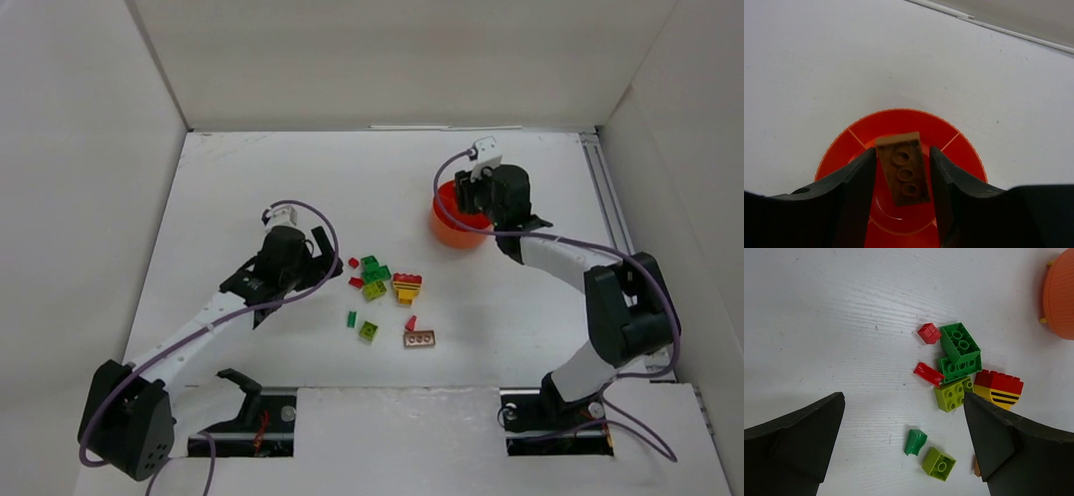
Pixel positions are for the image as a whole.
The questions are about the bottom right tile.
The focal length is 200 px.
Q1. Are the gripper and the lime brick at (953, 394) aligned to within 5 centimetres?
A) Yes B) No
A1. B

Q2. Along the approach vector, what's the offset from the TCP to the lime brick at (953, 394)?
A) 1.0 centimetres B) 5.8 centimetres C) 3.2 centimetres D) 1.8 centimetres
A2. B

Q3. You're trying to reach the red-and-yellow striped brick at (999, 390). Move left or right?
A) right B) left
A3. A

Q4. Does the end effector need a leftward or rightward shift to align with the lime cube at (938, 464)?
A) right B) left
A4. A

